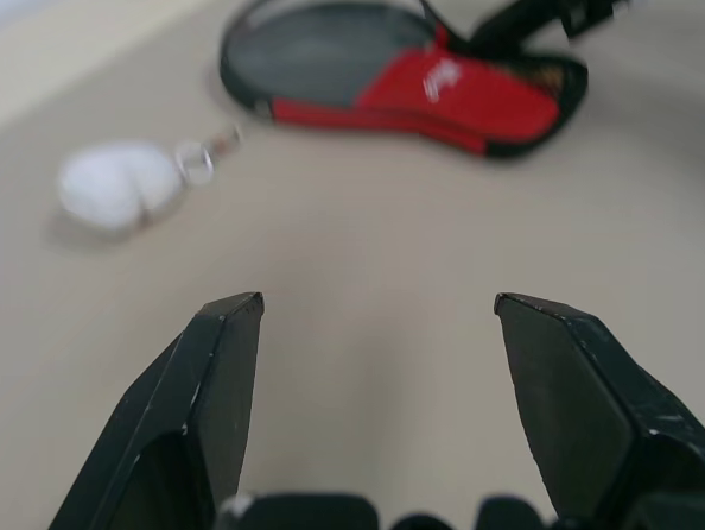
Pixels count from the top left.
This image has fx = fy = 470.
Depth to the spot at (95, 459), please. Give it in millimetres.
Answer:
About 58 millimetres from the camera.
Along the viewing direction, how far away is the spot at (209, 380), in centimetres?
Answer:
I'd estimate 6.6 centimetres.
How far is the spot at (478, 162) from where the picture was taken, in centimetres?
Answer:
30.1 centimetres or so.
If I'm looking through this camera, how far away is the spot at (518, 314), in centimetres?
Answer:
Around 9.5 centimetres.
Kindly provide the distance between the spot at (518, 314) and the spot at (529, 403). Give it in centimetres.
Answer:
1.8 centimetres
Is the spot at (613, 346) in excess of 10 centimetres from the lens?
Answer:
no
